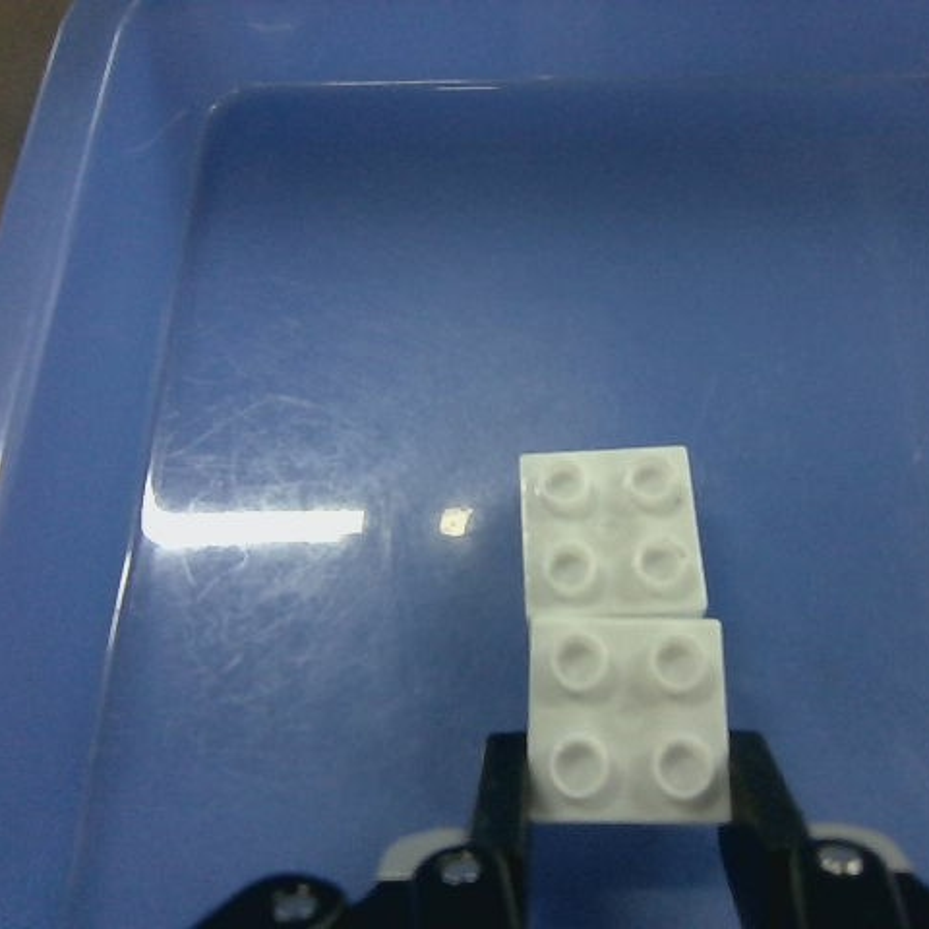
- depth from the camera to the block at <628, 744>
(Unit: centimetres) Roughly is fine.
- 14 centimetres
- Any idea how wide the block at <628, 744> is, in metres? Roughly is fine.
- 0.03 metres
